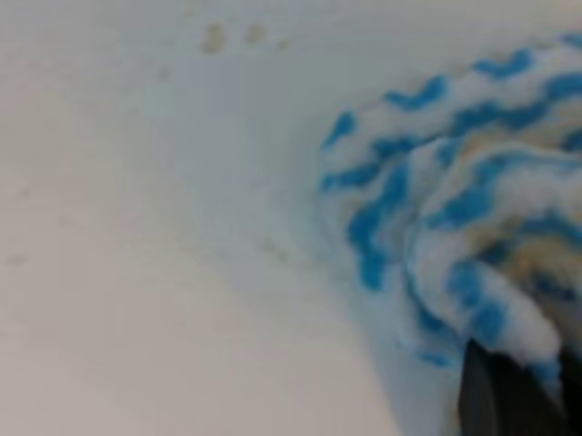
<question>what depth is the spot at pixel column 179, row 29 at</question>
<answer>Depth: 141 mm.</answer>
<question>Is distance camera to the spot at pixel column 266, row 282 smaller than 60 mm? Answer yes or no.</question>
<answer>No</answer>
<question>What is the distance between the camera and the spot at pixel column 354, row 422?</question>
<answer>It's 135 mm away.</answer>
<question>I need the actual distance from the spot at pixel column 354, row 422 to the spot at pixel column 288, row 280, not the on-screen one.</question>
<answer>The distance is about 38 mm.</answer>
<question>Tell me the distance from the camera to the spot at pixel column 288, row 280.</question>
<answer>Roughly 137 mm from the viewpoint.</answer>
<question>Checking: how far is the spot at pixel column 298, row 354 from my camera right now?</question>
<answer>Approximately 136 mm.</answer>
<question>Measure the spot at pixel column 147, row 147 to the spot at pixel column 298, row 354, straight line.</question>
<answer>It's about 64 mm.</answer>
